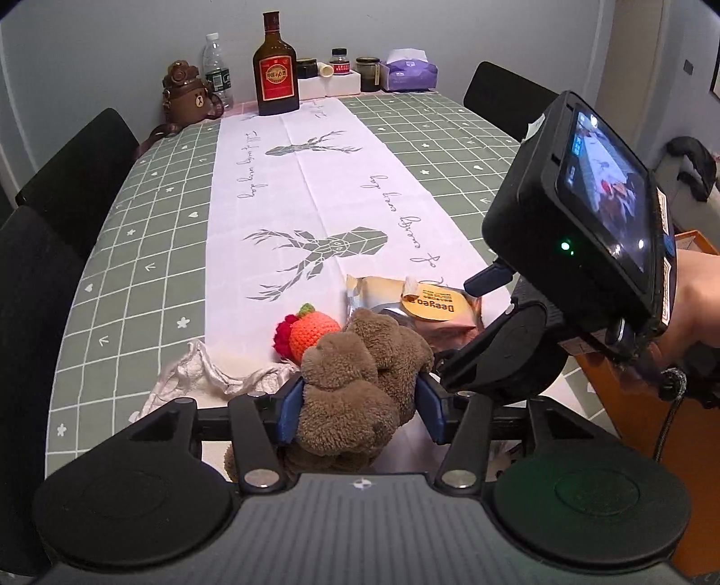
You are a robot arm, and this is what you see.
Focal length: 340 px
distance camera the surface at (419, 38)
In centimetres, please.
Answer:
74.2 centimetres
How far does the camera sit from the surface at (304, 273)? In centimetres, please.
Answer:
33.5 centimetres
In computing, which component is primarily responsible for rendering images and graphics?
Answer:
The graphics processing unit (GPU)
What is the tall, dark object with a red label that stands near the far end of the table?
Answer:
It is a dark brown glass bottle.
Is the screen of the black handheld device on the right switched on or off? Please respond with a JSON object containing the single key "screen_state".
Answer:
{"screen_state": "on"}
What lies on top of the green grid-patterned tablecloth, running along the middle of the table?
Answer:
A white table runner printed with geometric deer heads and writing lies on the tablecloth.
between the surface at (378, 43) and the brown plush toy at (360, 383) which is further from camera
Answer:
the surface at (378, 43)
